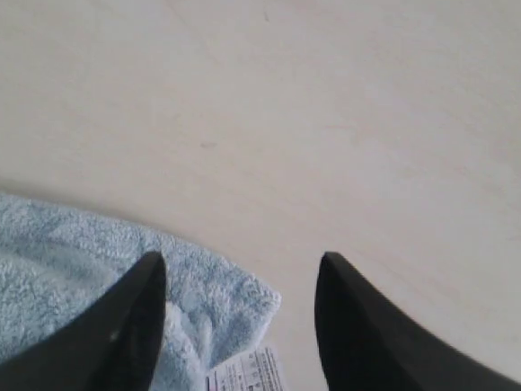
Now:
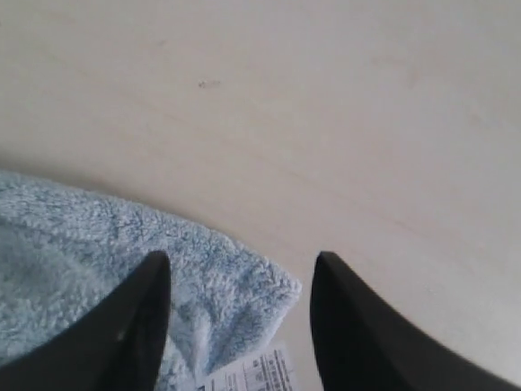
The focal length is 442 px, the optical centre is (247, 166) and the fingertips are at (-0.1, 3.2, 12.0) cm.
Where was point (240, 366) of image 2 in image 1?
[237, 358]
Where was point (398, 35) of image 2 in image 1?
[348, 105]
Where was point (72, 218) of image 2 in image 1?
[112, 240]
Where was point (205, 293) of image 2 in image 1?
[208, 301]
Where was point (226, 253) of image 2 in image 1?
[222, 269]
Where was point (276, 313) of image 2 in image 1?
[262, 319]
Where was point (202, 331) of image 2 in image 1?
[205, 332]
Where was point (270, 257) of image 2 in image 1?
[257, 274]
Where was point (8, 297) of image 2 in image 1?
[70, 287]
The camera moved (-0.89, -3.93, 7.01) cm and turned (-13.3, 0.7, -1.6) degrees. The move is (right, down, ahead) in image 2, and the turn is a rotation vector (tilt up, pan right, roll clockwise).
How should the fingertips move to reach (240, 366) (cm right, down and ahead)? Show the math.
Match in image 1: (237, 358)
Lens distortion: small
Without the rotation = (237, 358) rotated by (13.3, -0.7, 1.6) degrees = (229, 245)
Shift in y = 245 - 366 = -121 px
Pixels from centre = 245 - 166 = 79 px
Depth = (focal length * move down - pixels from centre * move ahead) / shift = (442 * (-3.93) - 79 * 7.01) / (-121) = (-1737.06 - 553.79) / (-121) = -2290.85 / (-121) = 18.9 cm
Right of the camera = (x - centre x) * depth / focal length = (240 - 247) * 18.9 / 442 = -0.3 cm
Down from the camera = (y - centre y) * depth / focal length = (366 - 166) * 18.9 / 442 = 8.6 cm
From the fingertips = (right, down, depth) - fingertips = (-0.3, 8.6, 18.9) - (-0.1, 3.2, 12.0) = (-0.2, 5.4, 6.9) cm
Would closing now pinch that exact spot? no
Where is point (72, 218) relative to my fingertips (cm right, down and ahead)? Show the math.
Match in image 1: (112, 240)
Lens distortion: small
Without the rotation = (112, 240) rotated by (13.3, -0.7, 1.6) degrees = (107, 133)
Shift in y = 133 - 218 = -85 px
Pixels from centre = 133 - 166 = -33 px
Depth = (focal length * move down - pixels from centre * move ahead) / shift = (442 * (-3.93) - (-33) * 7.01) / (-85) = (-1737.06 - (-231.33)) / (-85) = -1505.73 / (-85) = 17.7 cm
Right of the camera = (x - centre x) * depth / focal length = (72 - 247) * 17.7 / 442 = -7.0 cm
Down from the camera = (y - centre y) * depth / focal length = (218 - 166) * 17.7 / 442 = 2.1 cm
From the fingertips = (right, down, depth) - fingertips = (-7.0, 2.1, 17.7) - (-0.1, 3.2, 12.0) = (-6.9, -1.1, 5.7) cm
Would closing now pinch that exact spot? no
